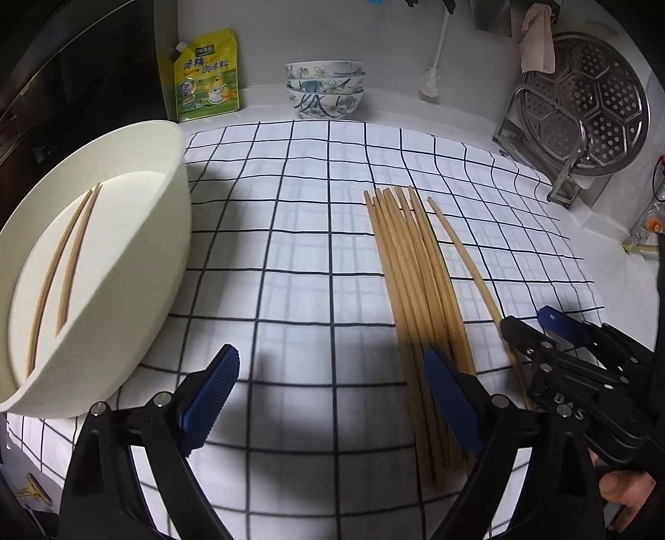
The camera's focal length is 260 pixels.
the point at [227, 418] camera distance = 116 millimeters
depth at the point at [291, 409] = 124 millimeters
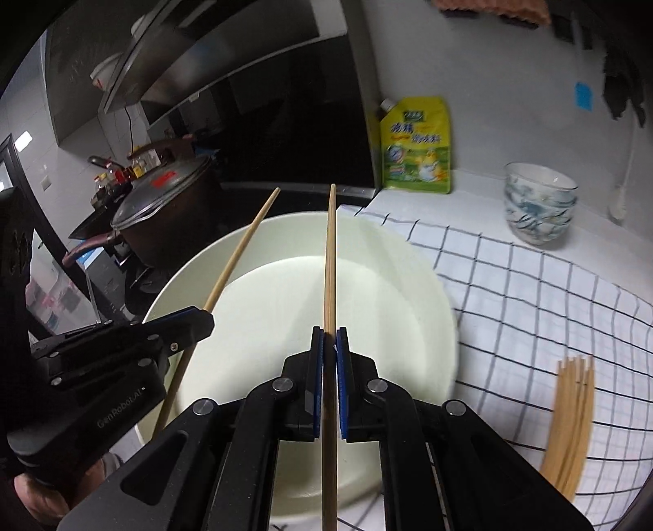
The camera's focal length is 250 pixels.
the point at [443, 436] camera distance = 58 millimeters
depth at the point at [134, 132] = 803 millimeters
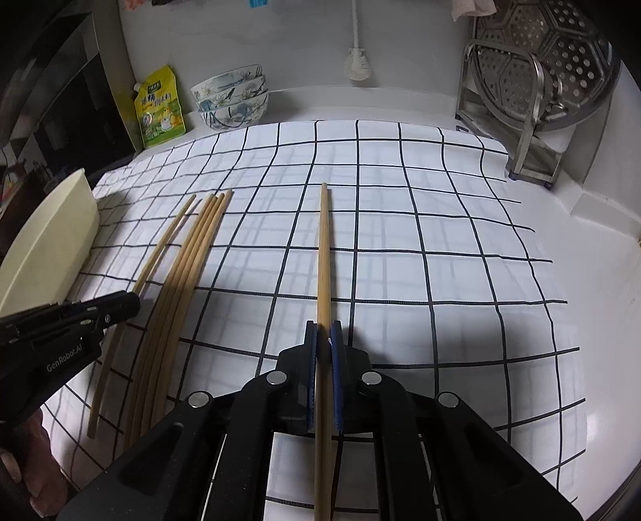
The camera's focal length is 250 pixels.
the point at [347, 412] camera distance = 66 millimeters
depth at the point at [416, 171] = 220 millimeters
